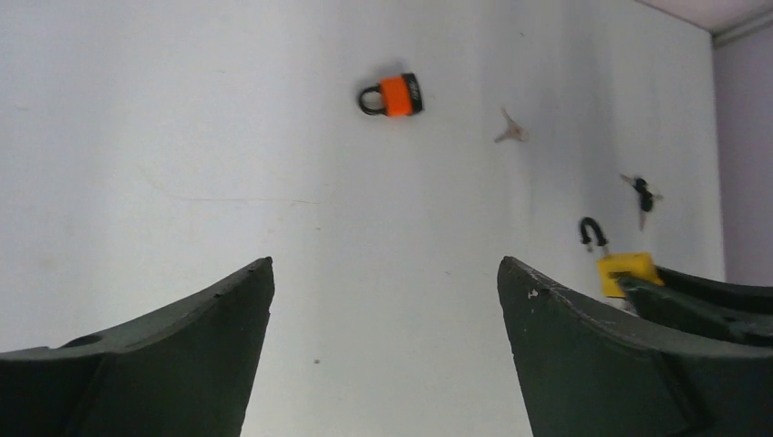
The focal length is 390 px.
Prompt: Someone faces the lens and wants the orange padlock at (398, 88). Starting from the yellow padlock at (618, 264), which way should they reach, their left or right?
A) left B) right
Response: B

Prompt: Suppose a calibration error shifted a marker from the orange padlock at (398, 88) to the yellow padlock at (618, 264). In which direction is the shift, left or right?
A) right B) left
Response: A

